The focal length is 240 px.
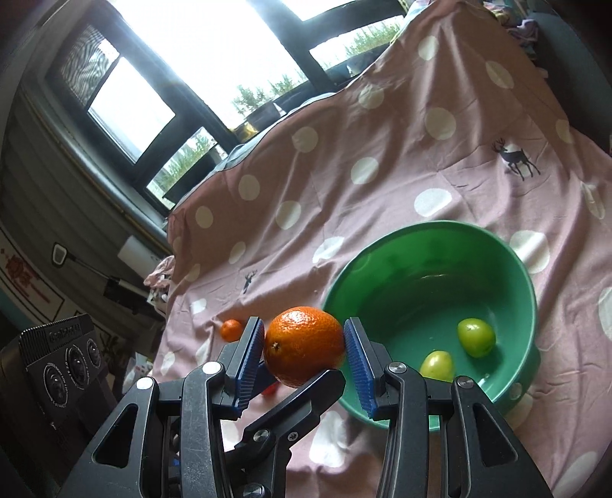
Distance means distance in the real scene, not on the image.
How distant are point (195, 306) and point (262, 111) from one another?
1096 mm

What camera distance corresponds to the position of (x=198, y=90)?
912 millimetres

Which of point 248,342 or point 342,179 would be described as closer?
point 248,342

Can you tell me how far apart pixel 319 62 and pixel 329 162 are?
0.864 meters

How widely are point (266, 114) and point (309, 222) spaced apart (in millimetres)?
1008

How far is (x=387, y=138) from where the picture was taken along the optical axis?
1.433 ft

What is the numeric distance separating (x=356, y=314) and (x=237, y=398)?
22.2 cm

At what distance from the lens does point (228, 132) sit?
42.13 inches

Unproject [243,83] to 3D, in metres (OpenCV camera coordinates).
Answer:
(-0.331, -0.966, 0.969)

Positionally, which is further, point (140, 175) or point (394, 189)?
point (140, 175)

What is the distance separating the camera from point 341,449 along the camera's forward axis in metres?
0.172

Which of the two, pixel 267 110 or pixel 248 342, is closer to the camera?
pixel 248 342

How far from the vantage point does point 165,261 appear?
84.2 cm

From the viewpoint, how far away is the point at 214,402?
66 millimetres

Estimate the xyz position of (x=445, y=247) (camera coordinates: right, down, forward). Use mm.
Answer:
(158, -18, 233)

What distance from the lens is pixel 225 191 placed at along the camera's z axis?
0.630 m

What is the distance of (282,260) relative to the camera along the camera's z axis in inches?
18.48

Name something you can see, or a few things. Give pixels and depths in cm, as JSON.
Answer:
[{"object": "bowl", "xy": [383, 307], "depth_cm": 27.5}, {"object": "small orange", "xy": [231, 330], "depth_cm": 40.4}]
